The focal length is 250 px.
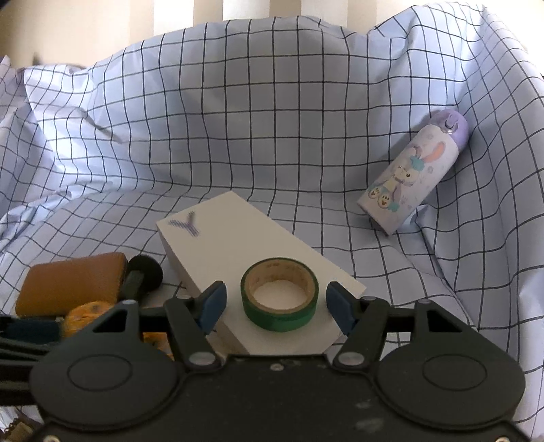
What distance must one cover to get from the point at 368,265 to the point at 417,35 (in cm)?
31.4

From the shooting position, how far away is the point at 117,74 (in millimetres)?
289

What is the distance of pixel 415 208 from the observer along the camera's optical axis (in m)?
0.277

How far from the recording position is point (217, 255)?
194 mm

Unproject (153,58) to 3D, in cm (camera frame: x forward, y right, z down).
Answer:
(28.9, -18.8, -24.8)

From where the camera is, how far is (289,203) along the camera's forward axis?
35.7cm

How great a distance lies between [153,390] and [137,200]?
1.215 feet

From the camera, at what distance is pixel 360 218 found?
13.17 inches

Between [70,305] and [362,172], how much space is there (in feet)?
1.266

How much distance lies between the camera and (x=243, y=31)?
28.1 cm

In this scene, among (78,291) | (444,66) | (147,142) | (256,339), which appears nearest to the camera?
(256,339)

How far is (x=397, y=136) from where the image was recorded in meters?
0.306

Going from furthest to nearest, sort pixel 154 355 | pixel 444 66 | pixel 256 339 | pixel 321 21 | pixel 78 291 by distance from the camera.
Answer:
pixel 321 21
pixel 444 66
pixel 78 291
pixel 256 339
pixel 154 355

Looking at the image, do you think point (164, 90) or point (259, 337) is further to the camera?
point (164, 90)

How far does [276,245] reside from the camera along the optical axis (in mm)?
205

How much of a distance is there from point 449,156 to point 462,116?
65 millimetres

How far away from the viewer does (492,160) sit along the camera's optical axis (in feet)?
0.668

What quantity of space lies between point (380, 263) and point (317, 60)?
270 mm

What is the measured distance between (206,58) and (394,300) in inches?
15.10

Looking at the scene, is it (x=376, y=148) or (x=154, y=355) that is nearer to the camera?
(x=154, y=355)

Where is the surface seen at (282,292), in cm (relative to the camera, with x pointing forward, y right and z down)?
(14.6, 0.2, 4.1)

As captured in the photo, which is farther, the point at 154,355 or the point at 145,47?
the point at 145,47

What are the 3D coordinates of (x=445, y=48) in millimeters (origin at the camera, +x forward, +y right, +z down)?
(245, 245, -259)
